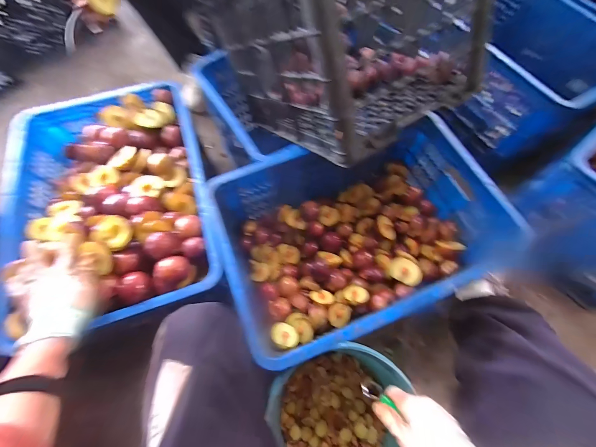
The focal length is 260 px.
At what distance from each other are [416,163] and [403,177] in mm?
57

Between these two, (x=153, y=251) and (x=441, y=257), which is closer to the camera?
(x=153, y=251)

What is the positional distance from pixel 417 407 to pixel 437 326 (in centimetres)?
35.7

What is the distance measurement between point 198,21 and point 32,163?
0.727 m

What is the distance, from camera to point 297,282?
0.643 meters

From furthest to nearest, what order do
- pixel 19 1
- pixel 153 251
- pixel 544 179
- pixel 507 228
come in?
pixel 19 1, pixel 544 179, pixel 507 228, pixel 153 251

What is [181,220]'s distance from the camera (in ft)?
1.656

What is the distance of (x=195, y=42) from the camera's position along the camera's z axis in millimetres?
989

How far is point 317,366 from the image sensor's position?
60.3cm

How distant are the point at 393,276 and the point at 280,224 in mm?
343

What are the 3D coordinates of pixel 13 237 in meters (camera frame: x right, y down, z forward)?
(-0.577, 0.028, 0.533)

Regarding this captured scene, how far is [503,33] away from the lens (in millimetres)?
1072

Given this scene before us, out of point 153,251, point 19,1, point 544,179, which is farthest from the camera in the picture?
point 19,1

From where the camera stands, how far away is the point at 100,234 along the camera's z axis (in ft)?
1.513

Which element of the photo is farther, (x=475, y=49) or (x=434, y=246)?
(x=434, y=246)

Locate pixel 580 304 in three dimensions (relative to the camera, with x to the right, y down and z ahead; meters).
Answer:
(0.785, 0.225, 0.730)

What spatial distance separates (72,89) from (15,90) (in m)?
0.234

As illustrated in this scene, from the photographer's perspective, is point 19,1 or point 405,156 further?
point 19,1

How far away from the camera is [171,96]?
61.9 centimetres

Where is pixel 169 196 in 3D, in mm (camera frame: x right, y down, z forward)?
(-276, -59, 567)

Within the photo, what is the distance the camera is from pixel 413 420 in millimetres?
340

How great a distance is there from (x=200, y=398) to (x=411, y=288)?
457 mm

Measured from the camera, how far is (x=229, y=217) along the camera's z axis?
0.601 m
